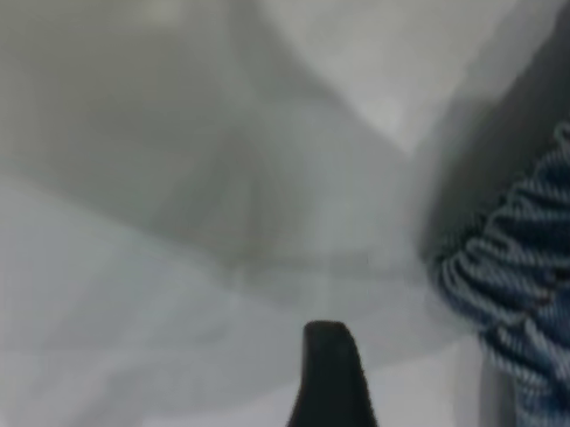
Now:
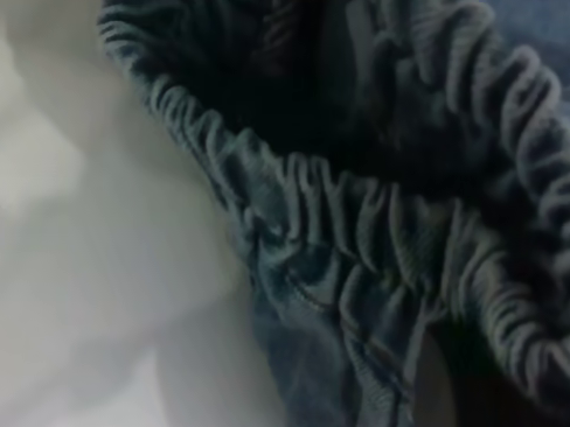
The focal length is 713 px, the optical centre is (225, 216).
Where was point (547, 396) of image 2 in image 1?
on the gripper
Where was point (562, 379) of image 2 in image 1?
on the gripper
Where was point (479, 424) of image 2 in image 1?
on the gripper
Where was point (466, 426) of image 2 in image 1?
on the gripper
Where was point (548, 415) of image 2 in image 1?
on the gripper
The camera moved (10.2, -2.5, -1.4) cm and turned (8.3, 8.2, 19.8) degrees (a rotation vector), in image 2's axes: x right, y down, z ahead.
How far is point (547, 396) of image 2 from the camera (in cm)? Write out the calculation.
In image 1: it moves with the camera, so can't triangulate
Depth: about 9.6 cm
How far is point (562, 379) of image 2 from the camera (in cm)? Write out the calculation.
In image 1: it moves with the camera, so can't triangulate
Depth: about 9.8 cm
